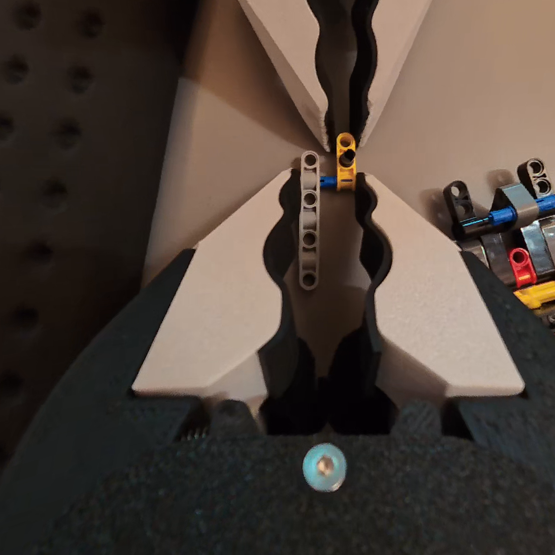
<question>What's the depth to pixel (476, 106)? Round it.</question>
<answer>Its depth is about 14 centimetres.</answer>
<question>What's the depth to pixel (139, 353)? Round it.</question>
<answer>Its depth is about 8 centimetres.</answer>
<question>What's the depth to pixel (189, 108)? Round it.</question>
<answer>Its depth is about 15 centimetres.</answer>
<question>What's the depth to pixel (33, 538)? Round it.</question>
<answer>Its depth is about 6 centimetres.</answer>
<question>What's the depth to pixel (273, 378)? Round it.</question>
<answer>Its depth is about 8 centimetres.</answer>
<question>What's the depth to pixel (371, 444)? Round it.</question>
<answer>Its depth is about 6 centimetres.</answer>
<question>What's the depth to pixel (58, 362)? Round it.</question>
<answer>The depth is 14 centimetres.</answer>
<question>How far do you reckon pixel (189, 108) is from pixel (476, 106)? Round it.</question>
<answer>My estimate is 13 centimetres.</answer>
